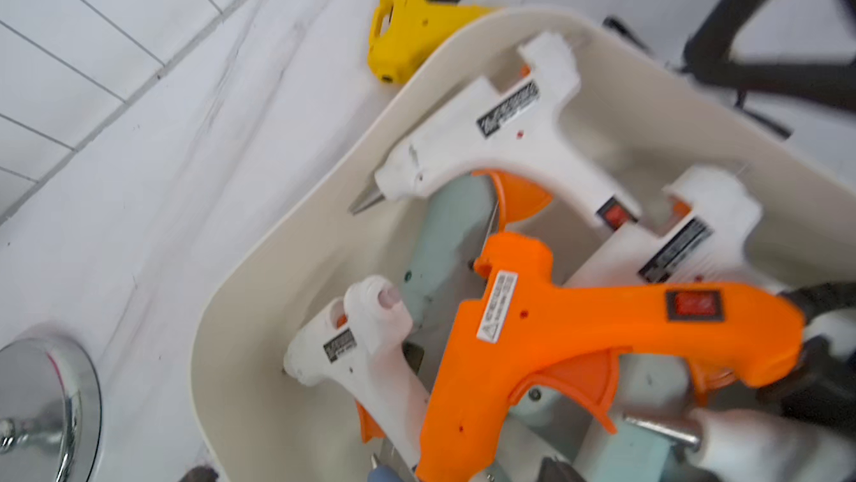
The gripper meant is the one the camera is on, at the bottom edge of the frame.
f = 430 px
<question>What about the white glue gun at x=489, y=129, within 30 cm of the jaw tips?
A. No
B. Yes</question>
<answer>B.</answer>
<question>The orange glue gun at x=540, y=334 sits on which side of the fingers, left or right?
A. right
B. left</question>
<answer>A.</answer>
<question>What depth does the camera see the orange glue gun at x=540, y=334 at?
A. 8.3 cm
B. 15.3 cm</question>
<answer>B.</answer>
